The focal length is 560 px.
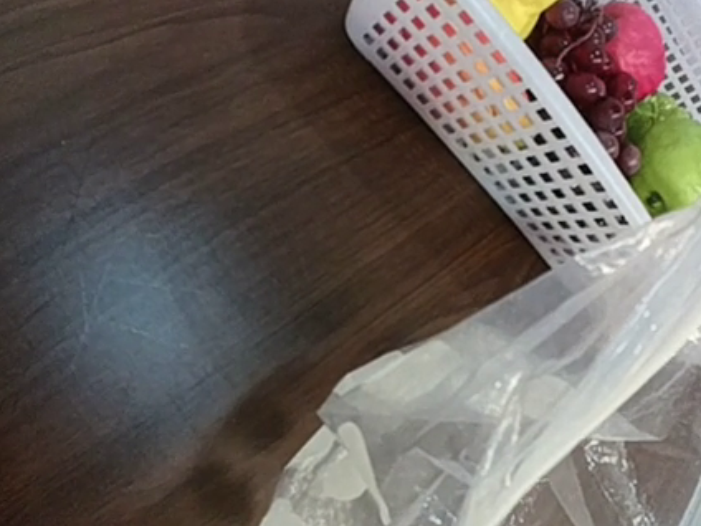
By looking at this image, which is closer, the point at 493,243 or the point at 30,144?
the point at 30,144

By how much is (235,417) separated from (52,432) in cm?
7.5

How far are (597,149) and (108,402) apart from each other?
21.5 cm

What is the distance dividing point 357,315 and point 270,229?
0.186ft

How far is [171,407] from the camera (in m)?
0.207

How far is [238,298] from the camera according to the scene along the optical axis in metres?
0.231

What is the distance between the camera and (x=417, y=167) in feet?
0.964

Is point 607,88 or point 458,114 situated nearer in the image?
point 458,114

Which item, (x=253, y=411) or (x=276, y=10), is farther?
(x=276, y=10)

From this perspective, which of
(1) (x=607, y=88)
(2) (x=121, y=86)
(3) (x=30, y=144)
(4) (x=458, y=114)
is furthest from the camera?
(1) (x=607, y=88)

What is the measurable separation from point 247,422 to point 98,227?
99 mm

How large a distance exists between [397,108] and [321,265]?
10.2 cm

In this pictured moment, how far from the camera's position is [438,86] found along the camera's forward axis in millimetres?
256

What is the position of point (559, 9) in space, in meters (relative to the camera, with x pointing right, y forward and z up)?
(0.117, 0.286, 0.150)

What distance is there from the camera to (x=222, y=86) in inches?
9.65

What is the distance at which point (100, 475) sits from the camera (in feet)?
0.614

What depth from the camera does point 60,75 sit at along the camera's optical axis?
0.681 feet

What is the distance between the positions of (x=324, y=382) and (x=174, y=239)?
0.294ft

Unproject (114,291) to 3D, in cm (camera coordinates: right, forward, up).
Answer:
(-9.2, 20.5, -1.0)

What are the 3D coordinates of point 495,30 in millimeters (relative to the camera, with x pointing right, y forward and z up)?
(51, 187, 86)

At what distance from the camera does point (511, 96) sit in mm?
223

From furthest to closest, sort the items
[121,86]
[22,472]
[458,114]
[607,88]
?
[607,88], [458,114], [121,86], [22,472]

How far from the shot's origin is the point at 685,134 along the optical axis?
306mm
